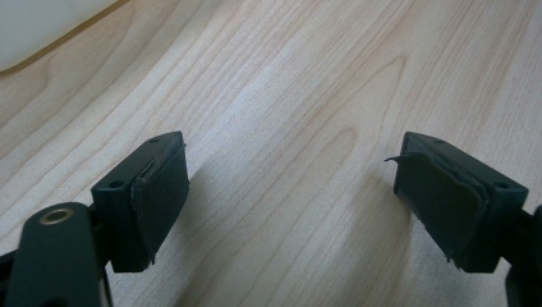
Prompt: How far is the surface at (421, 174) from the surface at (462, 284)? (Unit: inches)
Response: Roughly 1.7 inches.

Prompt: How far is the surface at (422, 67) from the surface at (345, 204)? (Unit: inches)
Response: Roughly 3.0 inches.

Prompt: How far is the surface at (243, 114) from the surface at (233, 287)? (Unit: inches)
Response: Roughly 2.6 inches.

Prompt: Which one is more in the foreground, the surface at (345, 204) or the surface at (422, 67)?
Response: That's the surface at (345, 204).

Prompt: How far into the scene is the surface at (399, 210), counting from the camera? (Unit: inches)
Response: The surface at (399, 210) sits about 3.9 inches away.

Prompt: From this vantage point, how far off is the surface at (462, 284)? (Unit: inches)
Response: Approximately 3.5 inches.

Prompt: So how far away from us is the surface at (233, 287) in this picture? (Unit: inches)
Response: Approximately 3.5 inches.

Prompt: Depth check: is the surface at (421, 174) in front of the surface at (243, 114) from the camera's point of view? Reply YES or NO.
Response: YES

